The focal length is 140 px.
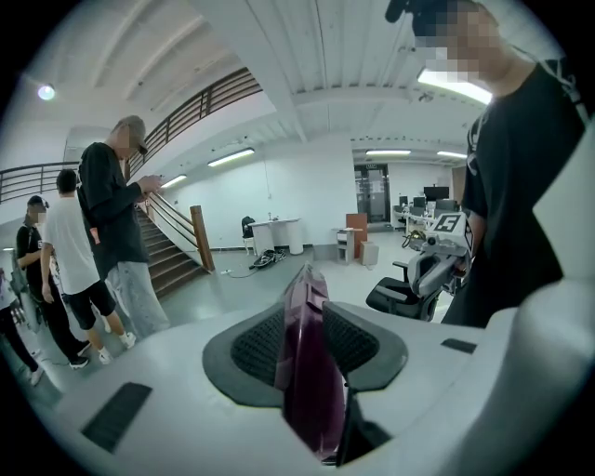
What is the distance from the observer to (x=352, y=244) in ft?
9.061

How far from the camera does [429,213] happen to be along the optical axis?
113.88 inches

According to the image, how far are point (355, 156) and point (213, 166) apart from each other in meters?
4.117

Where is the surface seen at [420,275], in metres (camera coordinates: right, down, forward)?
(0.225, 0.074, 0.211)

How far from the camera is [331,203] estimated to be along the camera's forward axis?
9.766ft

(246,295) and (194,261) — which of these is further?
(194,261)

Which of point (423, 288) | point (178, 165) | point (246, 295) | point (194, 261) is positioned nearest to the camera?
point (423, 288)

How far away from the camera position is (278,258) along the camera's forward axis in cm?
271.0

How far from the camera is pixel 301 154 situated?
111.41 inches

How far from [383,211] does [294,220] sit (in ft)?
13.193

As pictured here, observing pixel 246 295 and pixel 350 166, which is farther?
pixel 350 166

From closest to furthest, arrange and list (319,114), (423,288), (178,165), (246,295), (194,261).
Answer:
1. (423,288)
2. (246,295)
3. (319,114)
4. (194,261)
5. (178,165)

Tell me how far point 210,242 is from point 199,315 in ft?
9.934

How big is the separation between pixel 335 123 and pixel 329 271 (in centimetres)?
292.2

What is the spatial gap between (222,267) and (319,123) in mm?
3453

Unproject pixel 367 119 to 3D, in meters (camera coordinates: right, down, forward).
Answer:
(1.305, -2.297, 2.119)

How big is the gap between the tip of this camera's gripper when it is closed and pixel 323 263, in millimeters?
2883

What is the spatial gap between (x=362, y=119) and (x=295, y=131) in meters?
1.385

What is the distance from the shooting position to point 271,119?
1.710 m

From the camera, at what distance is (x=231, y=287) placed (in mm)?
1855

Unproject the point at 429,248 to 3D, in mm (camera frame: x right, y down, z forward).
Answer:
(280, 27, 244)

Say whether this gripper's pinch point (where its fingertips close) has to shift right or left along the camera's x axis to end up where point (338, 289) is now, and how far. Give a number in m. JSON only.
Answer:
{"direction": "right", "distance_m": 0.562}

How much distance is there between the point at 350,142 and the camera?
8.557 feet

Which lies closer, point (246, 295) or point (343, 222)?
point (246, 295)

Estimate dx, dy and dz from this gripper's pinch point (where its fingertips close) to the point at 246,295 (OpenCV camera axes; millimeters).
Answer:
(-711, 712, 1565)

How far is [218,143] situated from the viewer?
2325 millimetres

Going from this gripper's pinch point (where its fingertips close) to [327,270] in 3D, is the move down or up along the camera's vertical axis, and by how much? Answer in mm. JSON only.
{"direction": "down", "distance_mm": 593}
